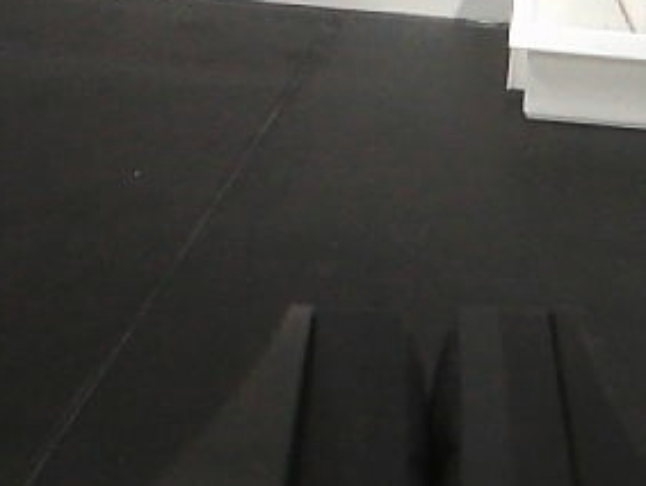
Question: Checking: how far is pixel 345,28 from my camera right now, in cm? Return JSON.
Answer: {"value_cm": 84.7}

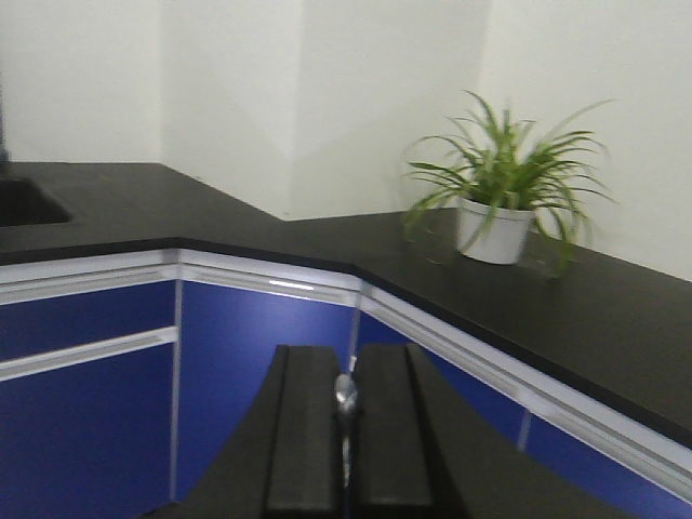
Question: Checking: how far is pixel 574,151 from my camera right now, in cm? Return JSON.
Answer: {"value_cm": 139.7}

